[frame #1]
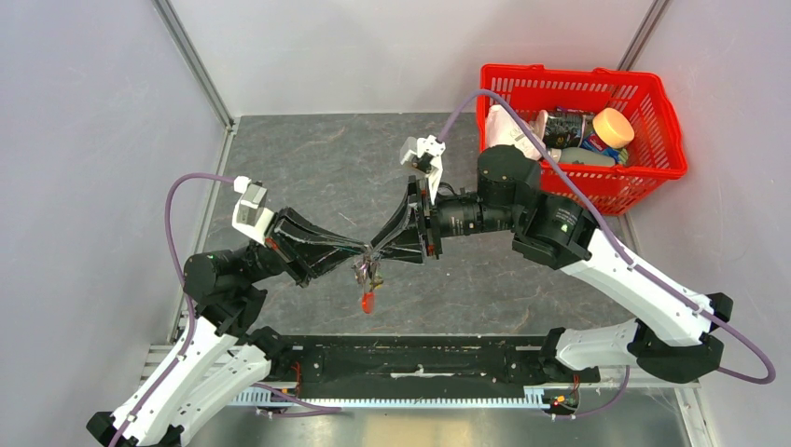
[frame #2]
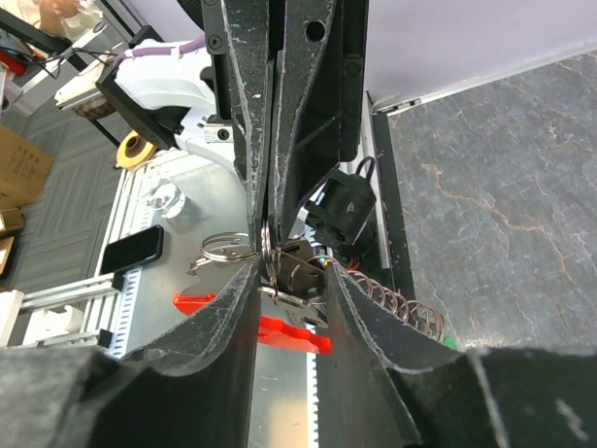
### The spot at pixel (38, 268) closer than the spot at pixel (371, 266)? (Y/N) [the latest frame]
N

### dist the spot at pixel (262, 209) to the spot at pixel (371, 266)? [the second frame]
47.9 cm

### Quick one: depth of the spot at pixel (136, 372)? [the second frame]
4.1 cm

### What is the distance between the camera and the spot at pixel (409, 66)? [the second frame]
73.1 cm

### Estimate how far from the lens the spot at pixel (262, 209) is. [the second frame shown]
14.3 cm

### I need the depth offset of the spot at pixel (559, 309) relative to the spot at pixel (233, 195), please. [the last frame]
-31.3 cm

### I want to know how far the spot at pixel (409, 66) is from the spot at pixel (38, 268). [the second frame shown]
238.8 cm

